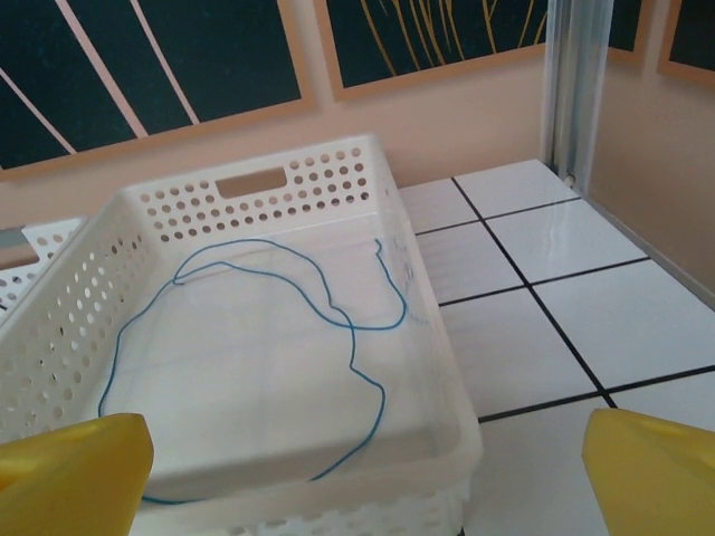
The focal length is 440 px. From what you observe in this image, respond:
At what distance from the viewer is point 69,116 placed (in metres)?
0.42

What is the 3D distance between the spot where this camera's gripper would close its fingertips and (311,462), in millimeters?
169

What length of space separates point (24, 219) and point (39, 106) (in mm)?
129

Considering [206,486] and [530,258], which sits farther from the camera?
[530,258]

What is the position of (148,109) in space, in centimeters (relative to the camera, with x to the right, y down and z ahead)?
(-20.3, -15.8, 42.5)

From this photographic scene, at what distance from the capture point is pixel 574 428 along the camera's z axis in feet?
0.77

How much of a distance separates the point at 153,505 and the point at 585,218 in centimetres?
38.3

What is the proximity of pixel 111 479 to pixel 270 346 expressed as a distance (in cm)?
24.3

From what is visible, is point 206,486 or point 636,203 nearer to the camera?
point 206,486

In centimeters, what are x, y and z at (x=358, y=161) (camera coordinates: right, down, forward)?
(0.1, -10.3, 40.9)

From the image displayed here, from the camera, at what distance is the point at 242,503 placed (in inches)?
5.98

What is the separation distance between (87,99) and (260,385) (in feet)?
1.07

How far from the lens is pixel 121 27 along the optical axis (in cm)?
38.3

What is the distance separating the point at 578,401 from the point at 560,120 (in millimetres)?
338

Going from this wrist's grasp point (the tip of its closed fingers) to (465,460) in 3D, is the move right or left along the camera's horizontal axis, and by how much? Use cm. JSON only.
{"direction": "right", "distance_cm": 3.4}

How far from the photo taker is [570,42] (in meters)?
0.42

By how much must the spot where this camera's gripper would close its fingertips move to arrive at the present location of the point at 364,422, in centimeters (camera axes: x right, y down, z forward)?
(0.2, 5.4, 16.5)

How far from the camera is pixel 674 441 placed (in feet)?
0.24

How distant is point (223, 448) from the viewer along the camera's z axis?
26.2 cm

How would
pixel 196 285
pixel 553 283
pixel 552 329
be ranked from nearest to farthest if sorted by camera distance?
pixel 552 329, pixel 553 283, pixel 196 285

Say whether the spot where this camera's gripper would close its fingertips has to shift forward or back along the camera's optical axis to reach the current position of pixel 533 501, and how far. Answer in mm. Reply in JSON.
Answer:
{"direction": "forward", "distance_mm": 115}

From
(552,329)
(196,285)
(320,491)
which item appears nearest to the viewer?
(320,491)

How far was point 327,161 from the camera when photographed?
410 millimetres

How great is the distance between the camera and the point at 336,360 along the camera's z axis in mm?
301

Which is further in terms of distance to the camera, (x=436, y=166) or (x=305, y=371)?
(x=436, y=166)

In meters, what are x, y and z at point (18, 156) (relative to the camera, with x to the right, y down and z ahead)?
(-0.336, -0.115, 0.433)

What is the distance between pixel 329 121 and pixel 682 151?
31.2 cm
